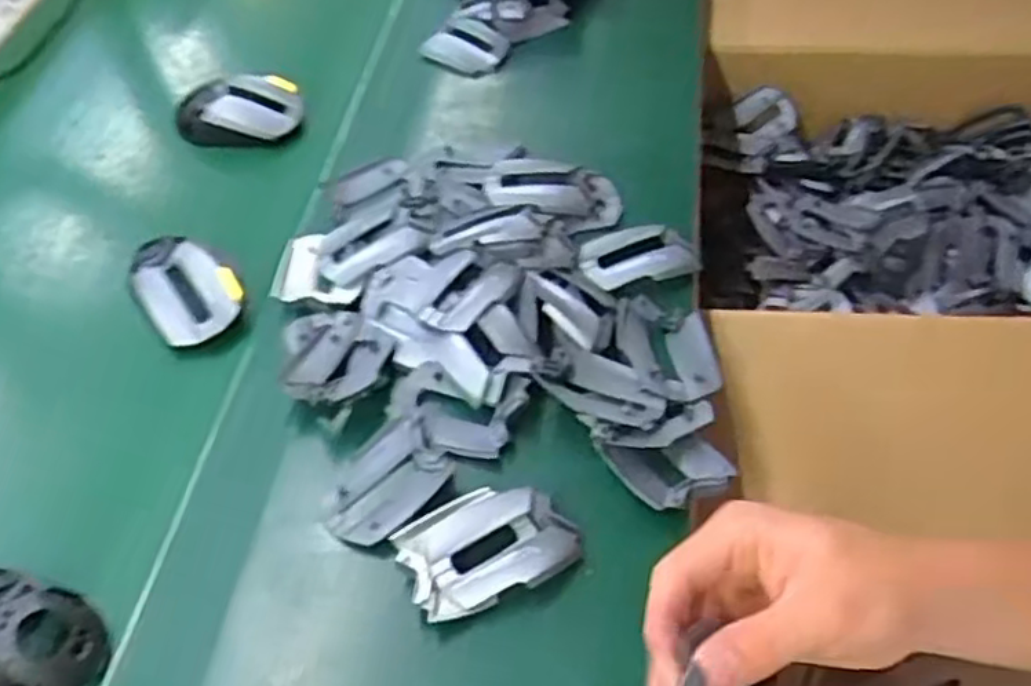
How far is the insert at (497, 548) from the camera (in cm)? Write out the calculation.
Opposite edges: (412, 601), (576, 529)
True size ≈ 10.1 cm
Apparent size = √((576 − 412)² + (601 − 529)²) = 179 px
Focal length ≈ 880 px
Depth = focal length × true size / apparent size = 880 × 10.1 / 179 = 49.7 cm
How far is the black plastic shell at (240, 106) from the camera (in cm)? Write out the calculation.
Opposite edges: (175, 110), (305, 110)
True size ≈ 11.3 cm
Apparent size = 305 − 175 = 130 px
Depth = focal length × true size / apparent size = 880 × 11.3 / 130 = 76.5 cm
